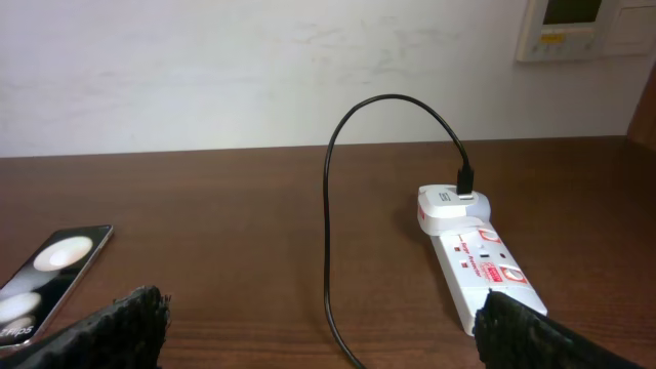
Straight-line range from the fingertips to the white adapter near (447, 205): twenty-nine centimetres.
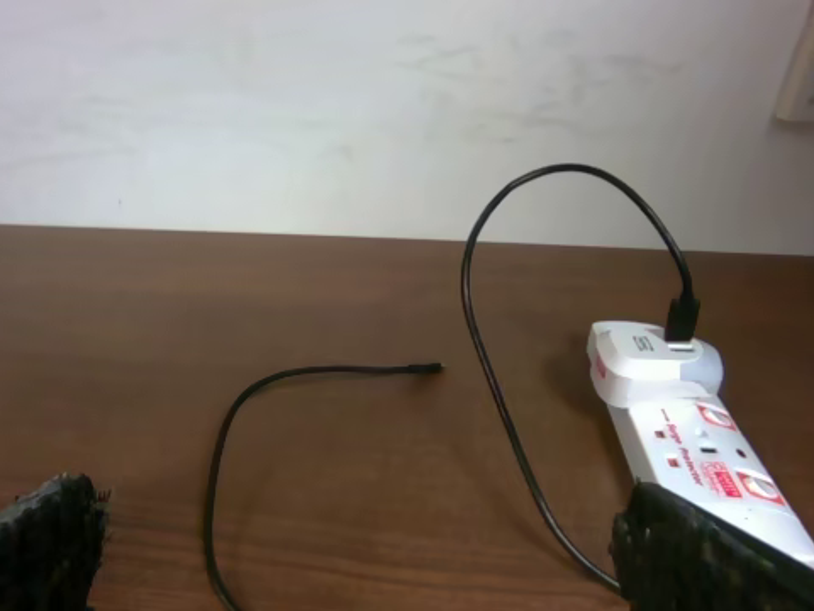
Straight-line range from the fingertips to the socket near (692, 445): thirty centimetres.
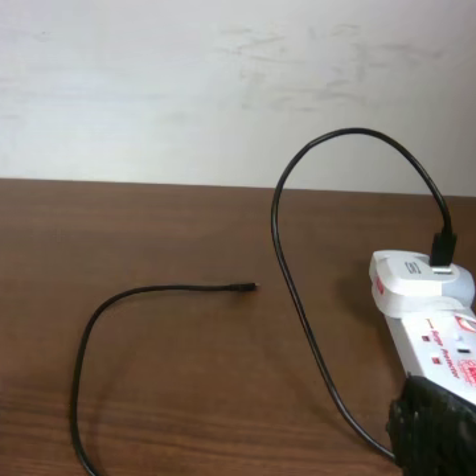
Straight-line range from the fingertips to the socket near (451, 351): twenty-nine centimetres.
